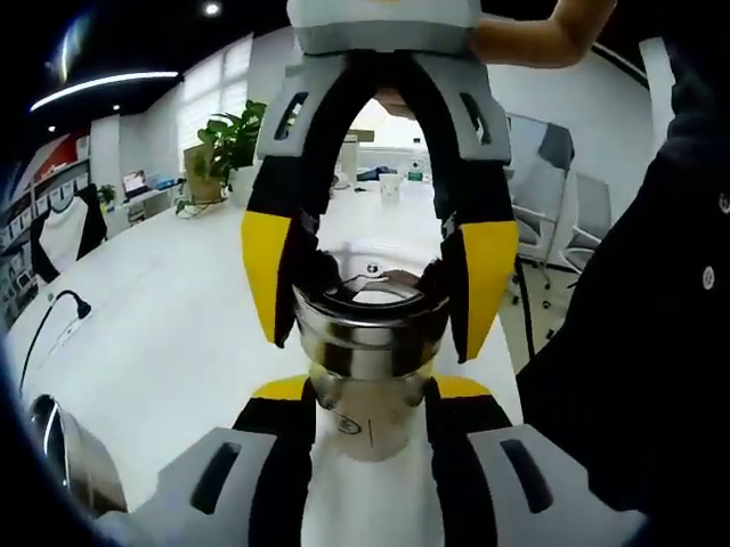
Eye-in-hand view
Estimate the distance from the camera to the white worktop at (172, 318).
211 millimeters

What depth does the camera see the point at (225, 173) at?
628 millimeters

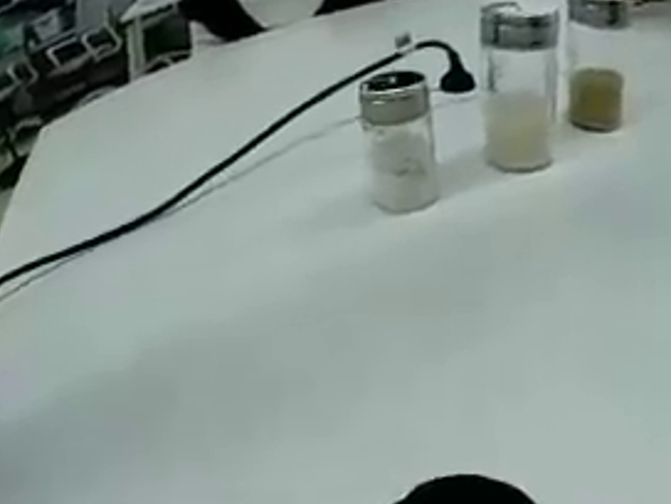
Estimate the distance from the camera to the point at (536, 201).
337 millimeters

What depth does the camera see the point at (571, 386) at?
215 millimeters

